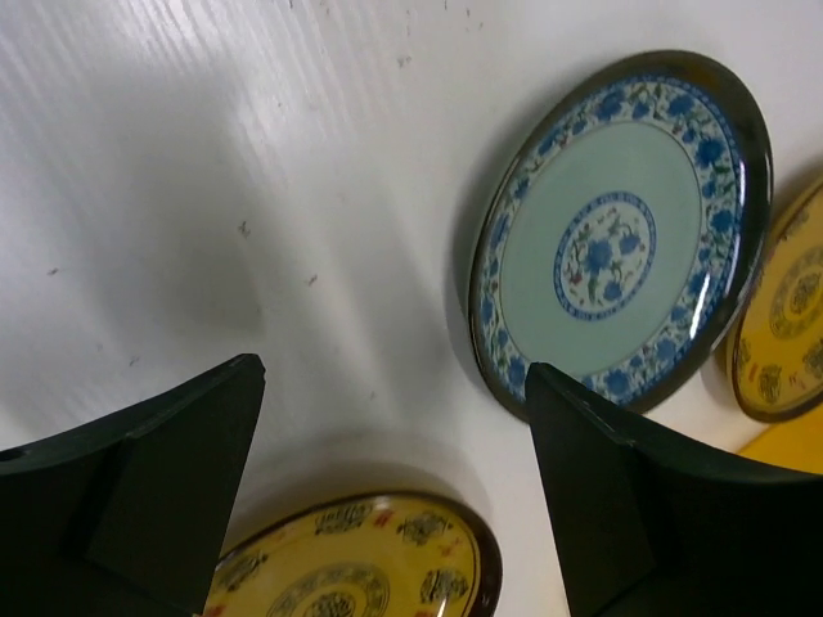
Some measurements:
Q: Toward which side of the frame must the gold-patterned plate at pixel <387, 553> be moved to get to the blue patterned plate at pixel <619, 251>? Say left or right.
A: right
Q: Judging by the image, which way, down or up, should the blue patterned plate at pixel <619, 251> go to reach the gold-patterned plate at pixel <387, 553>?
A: down
